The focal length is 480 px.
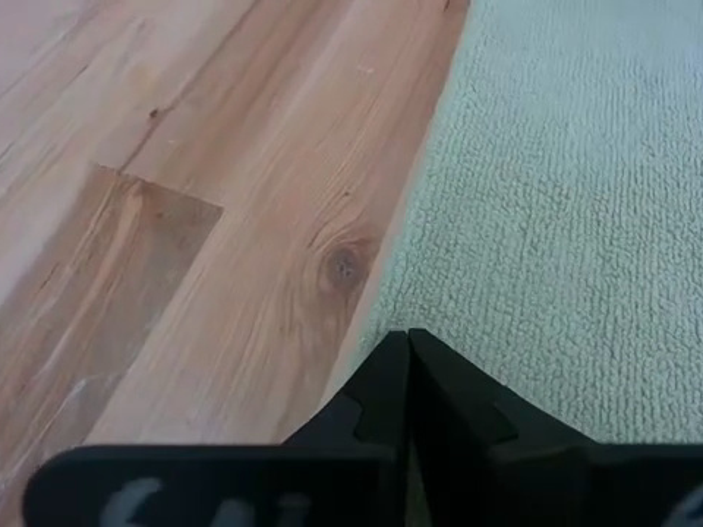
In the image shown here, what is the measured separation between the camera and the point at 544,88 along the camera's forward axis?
16.6 centimetres

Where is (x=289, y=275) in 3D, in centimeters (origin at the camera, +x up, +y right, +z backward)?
(-0.3, -1.6, -12.3)

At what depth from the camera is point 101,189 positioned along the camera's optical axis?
5.16 inches

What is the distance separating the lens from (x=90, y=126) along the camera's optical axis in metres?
0.142

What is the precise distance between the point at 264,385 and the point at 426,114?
0.100 metres

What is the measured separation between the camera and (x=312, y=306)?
0.119 metres

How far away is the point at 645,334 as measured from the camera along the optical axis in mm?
122

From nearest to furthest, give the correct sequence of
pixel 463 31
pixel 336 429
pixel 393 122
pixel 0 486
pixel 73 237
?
pixel 336 429 → pixel 0 486 → pixel 73 237 → pixel 393 122 → pixel 463 31

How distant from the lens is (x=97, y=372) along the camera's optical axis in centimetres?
10.7

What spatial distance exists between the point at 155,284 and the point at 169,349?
1.8 centimetres

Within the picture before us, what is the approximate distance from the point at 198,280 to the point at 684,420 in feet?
0.406

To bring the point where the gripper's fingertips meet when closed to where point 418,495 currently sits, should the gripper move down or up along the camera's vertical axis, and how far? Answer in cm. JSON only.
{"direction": "down", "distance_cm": 2.8}

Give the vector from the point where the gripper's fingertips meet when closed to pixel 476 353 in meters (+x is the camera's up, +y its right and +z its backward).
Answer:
(-0.002, 0.019, -0.006)

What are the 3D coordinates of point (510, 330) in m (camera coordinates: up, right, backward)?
(-0.017, 0.040, -0.119)

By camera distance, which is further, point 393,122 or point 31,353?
point 393,122

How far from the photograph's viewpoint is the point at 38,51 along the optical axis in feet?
0.508

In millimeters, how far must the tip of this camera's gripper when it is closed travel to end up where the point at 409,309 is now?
14

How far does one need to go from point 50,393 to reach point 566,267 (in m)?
0.131

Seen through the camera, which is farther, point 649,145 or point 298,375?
point 649,145

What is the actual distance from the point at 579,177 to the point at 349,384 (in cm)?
11.0

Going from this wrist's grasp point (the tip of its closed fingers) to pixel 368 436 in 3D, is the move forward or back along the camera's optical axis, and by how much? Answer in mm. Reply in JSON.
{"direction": "back", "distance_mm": 50}

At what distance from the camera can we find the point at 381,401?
69 millimetres

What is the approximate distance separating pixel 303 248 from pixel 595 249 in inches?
3.25

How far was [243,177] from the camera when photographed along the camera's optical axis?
13.7 cm

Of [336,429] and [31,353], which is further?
[31,353]

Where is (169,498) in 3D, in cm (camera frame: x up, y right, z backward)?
(-1.8, -1.4, -3.6)

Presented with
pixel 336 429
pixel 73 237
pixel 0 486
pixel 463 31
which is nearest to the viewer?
pixel 336 429
